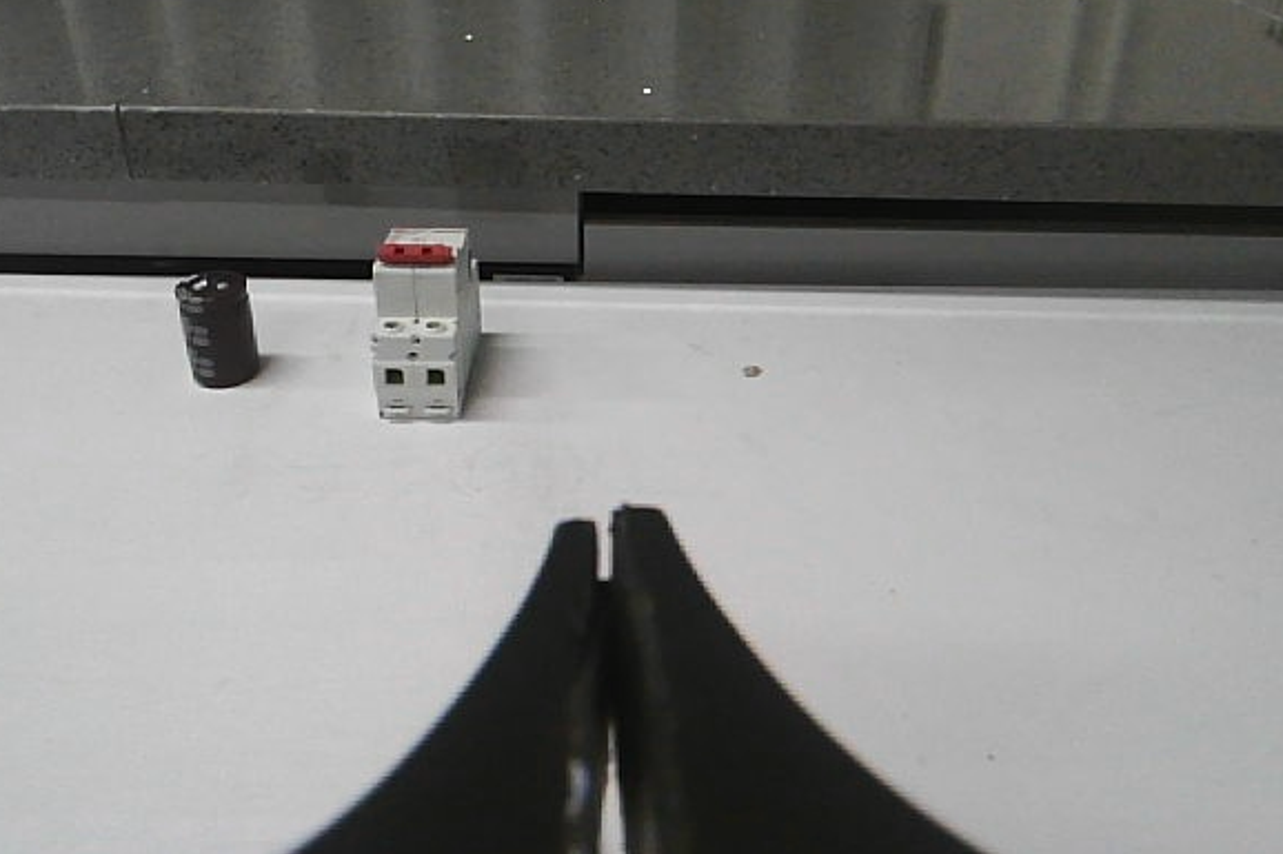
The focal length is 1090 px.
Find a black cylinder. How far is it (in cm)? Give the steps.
Location: (216, 313)
Edge pixels: (208, 271), (228, 387)
Size in the image = sqrt((228 - 208)^2 + (387 - 271)^2) = 118 px
Actual size: about 5.2 cm
Distance = focal length * actual size / size in the image = 1090 * 5.2 / 118 = 48.0 cm
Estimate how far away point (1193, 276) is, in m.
0.580
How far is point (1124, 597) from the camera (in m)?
0.375
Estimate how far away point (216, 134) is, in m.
0.540
